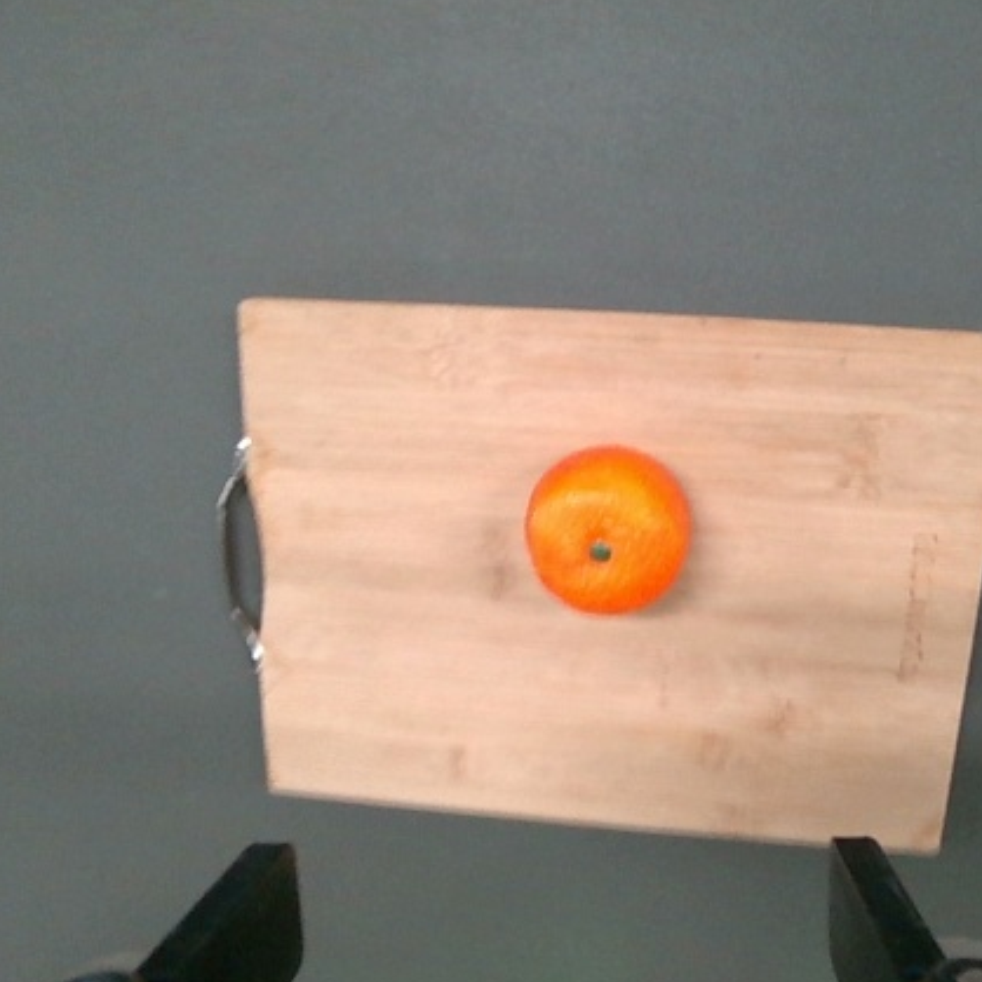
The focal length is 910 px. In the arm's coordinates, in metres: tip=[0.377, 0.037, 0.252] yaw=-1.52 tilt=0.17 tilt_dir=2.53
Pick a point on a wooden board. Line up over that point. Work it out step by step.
Wooden board: pixel (783, 698)
Where the gripper would land: (652, 598)
Gap right in the image ≈ 0.055 m
Gap up in the image ≈ -0.062 m
Image right, in the arm's axes = (cos(yaw), sin(yaw)) = (cos(-1.52), sin(-1.52)) = (0.051, -0.999)
Image up, in the arm's axes = (-sin(yaw), cos(yaw)) = (0.999, 0.051)
Move = gap right · image right + gap up · image up = 0.055 · (0.051, -0.999) + (-0.062) · (0.999, 0.051) = (-0.059, -0.058) m
New position = tip + move = (0.377, 0.037) + (-0.059, -0.058) = (0.318, -0.021) m
Length of the move = √((-0.059)² + (-0.058)²) = 0.083 m
Lined up before the move (within 0.02 m)? 0.083 ≥ 0.02, so no
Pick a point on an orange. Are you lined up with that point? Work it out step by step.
Orange: pixel (609, 515)
Where the gripper would land: (652, 598)
Gap right in the image ≈ -0.015 m
Gap up in the image ≈ 0.035 m
Image right, in the arm's axes = (cos(yaw), sin(yaw)) = (cos(-1.52), sin(-1.52)) = (0.051, -0.999)
Image up, in the arm's axes = (-sin(yaw), cos(yaw)) = (0.999, 0.051)
Move = gap right · image right + gap up · image up = -0.015 · (0.051, -0.999) + 0.035 · (0.999, 0.051) = (0.034, 0.017) m
New position = tip + move = (0.377, 0.037) + (0.034, 0.017) = (0.411, 0.054) m
Length of the move = √(0.034² + 0.017²) = 0.038 m
Lined up (within 0.02 m)? 0.038 ≥ 0.02, so no
